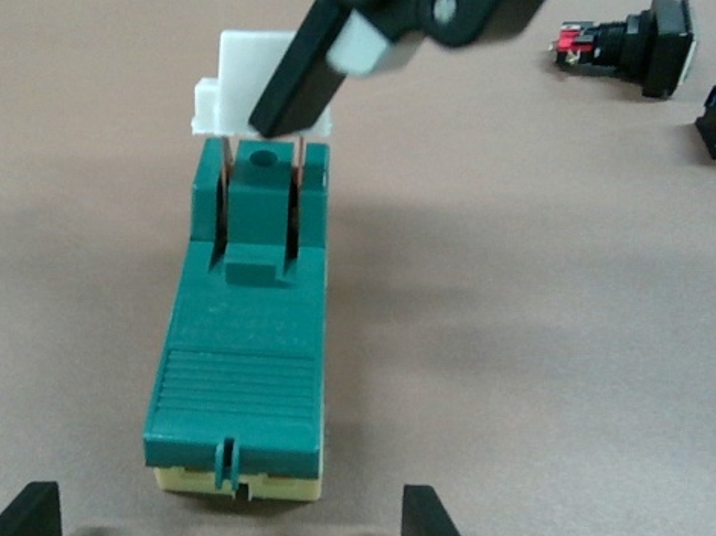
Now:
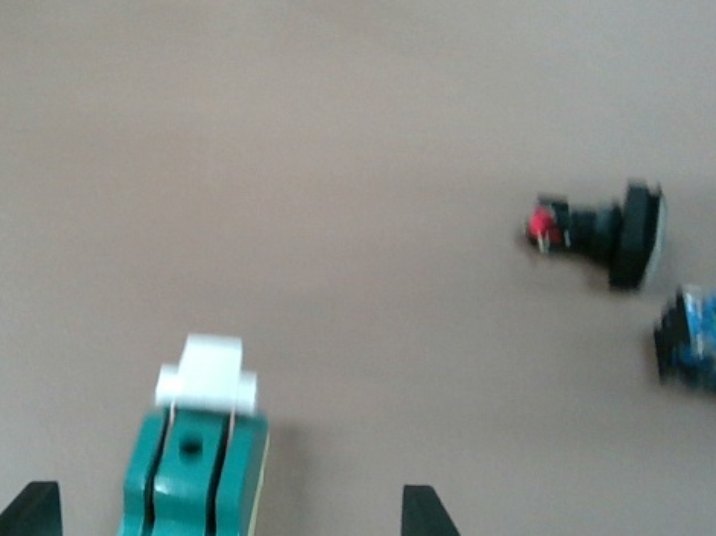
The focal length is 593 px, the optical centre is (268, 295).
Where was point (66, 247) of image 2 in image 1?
[81, 85]
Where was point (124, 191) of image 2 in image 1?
[136, 42]
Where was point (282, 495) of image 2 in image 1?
[347, 259]
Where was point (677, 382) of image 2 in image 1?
out of view
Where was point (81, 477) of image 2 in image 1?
[125, 257]
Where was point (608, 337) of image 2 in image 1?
[651, 129]
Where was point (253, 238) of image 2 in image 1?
hidden
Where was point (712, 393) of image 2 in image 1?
out of view
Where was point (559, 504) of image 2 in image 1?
[635, 252]
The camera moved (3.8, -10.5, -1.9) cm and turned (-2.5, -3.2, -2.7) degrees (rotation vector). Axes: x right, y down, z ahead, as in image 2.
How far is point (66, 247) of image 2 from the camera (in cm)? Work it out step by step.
In image 1: (81, 85)
Lens distortion: small
Corrected for the turn = (81, 85) rotated by (2.5, 3.2, 2.7) degrees = (125, 51)
Parallax in y = 51 - 247 = -196 px
Pixels from centre = 51 - 295 = -244 px
Depth = (focal length × move down - pixels from centre × move ahead) / parallax = (593 × (-10.5) - (-244) × (-1.9)) / (-196) = (-6226.5 - 463.6) / (-196) = -6690.1 / (-196) = 34.1 cm
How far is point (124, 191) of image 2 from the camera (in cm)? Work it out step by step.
In image 1: (136, 42)
Lens distortion: small
Corrected for the turn = (136, 42) rotated by (2.5, 3.2, 2.7) degrees = (181, 8)
Parallax in y = 8 - 191 = -183 px
Pixels from centre = 8 - 295 = -287 px
Depth = (focal length × move down - pixels from centre × move ahead) / parallax = (593 × (-10.5) - (-287) × (-1.9)) / (-183) = (-6226.5 - 545.3) / (-183) = -6771.8 / (-183) = 37.0 cm
